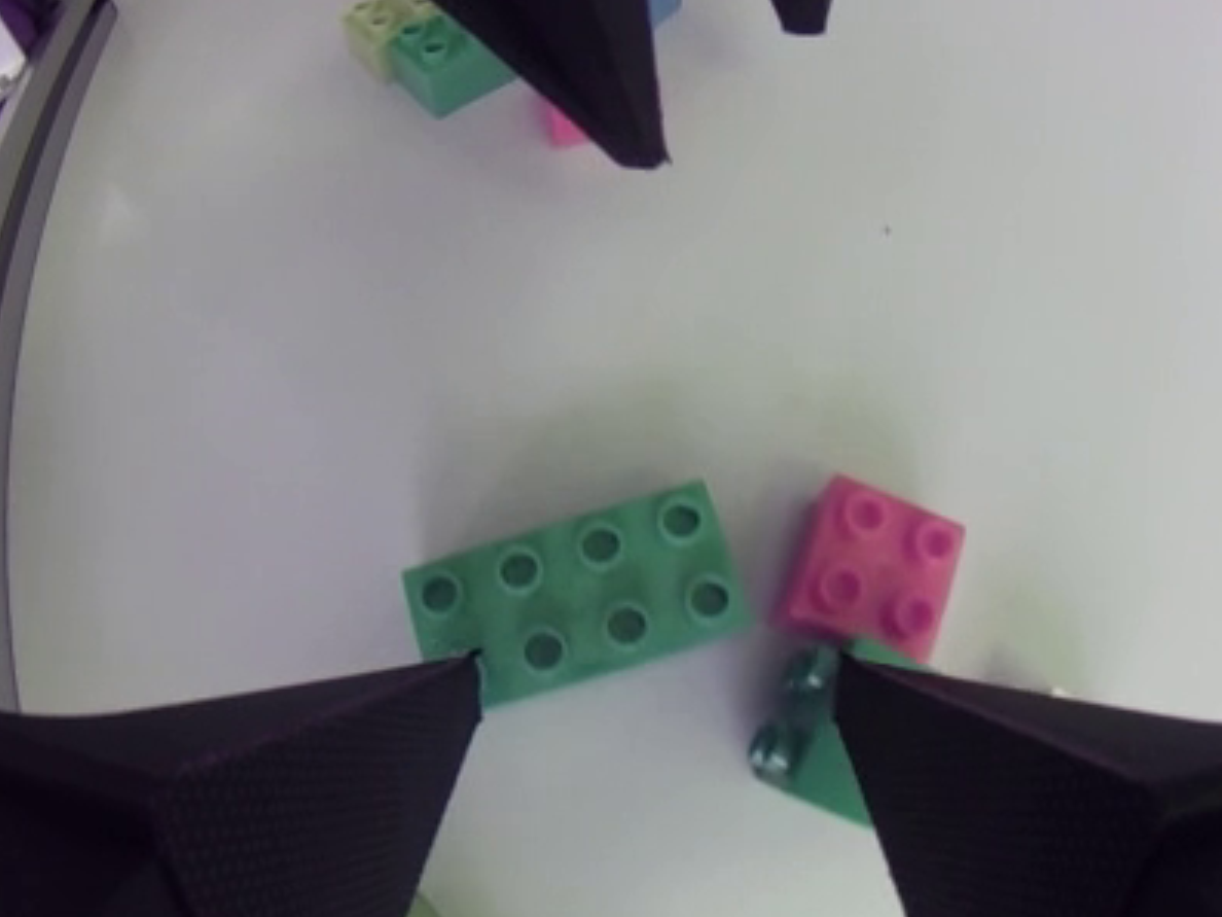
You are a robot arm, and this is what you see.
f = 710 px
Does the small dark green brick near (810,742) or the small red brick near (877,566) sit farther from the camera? the small red brick
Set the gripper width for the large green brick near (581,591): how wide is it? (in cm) 3.0 cm
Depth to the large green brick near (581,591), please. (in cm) 12.9 cm
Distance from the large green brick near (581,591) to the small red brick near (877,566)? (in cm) 5.8 cm
